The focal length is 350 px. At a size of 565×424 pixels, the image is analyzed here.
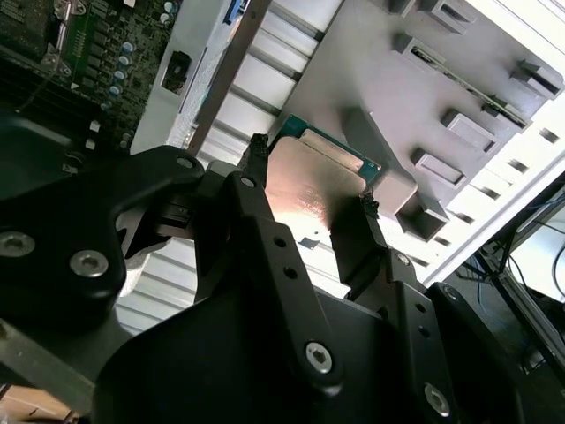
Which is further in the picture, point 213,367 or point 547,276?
point 547,276

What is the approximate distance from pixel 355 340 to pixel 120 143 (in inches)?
12.92

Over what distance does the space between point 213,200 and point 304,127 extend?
0.050m

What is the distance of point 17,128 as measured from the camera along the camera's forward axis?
1.059 ft

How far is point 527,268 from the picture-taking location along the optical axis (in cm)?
140.2

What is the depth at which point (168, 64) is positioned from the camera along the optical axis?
6.51 inches

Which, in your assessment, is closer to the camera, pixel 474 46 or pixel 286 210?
pixel 286 210

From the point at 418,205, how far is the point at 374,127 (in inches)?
5.58

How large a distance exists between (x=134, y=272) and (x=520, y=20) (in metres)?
0.377

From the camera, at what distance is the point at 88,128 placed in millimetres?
332

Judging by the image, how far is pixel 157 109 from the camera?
17.6cm

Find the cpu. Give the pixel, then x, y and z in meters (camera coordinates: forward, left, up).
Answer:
(310, 182), at (0.146, -0.012, 0.012)

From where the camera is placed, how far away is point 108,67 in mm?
306

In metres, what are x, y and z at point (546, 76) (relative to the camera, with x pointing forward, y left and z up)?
(0.300, -0.230, 0.116)

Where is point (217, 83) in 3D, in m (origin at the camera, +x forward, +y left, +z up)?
(0.316, 0.057, 0.115)

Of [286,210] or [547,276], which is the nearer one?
[286,210]

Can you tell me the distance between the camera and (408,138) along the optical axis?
0.356m

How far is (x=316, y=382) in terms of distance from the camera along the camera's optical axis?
0.189 feet
